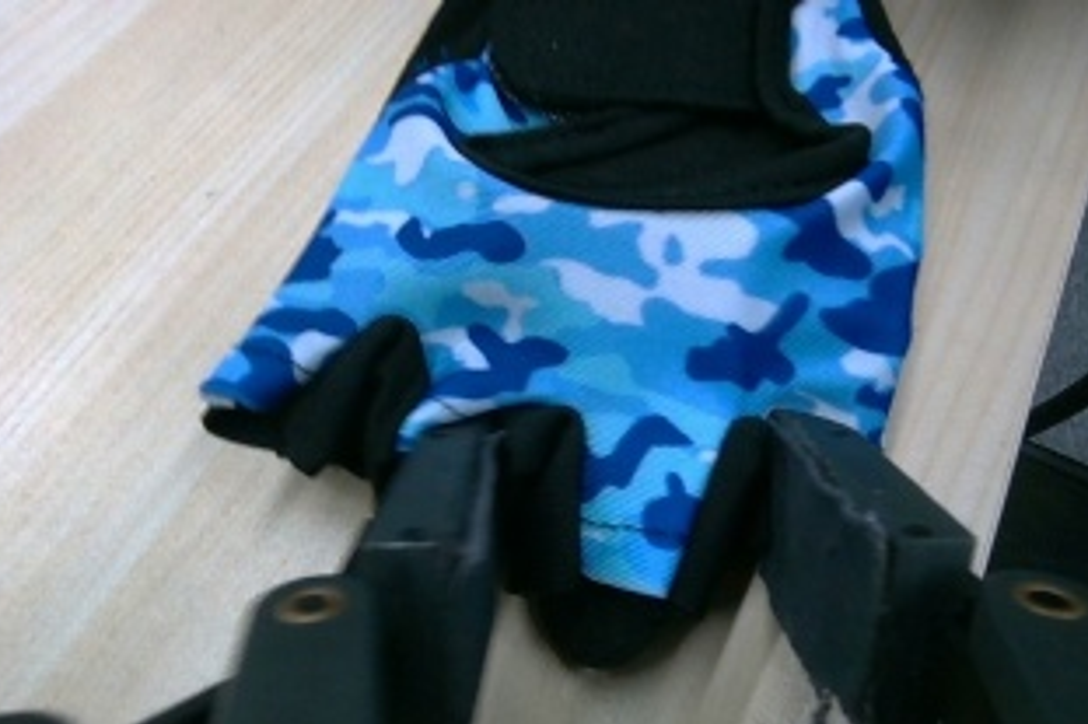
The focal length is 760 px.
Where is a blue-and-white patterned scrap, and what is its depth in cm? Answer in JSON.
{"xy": [673, 323], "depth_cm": 11.1}
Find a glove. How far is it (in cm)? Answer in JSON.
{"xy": [606, 271], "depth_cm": 11.2}
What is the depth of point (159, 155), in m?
0.144
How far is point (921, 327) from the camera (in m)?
0.129
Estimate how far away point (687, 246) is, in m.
0.113
